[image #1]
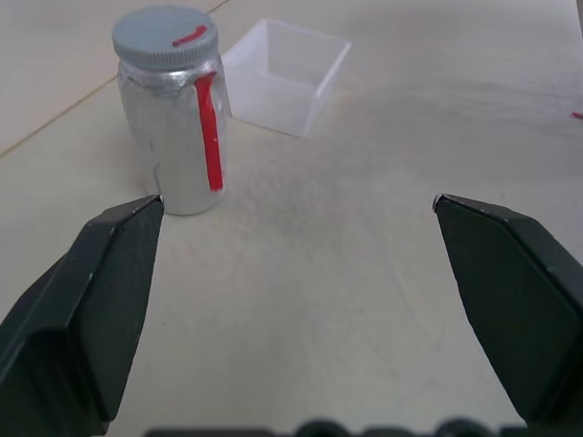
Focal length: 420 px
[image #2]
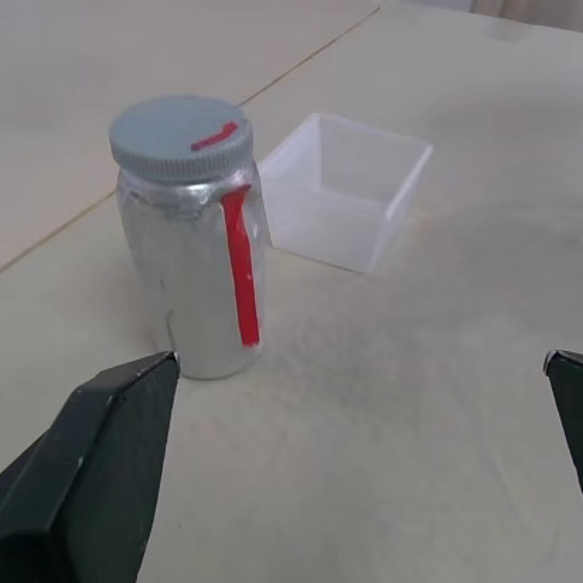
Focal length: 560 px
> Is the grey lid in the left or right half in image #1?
left
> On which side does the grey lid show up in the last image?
left
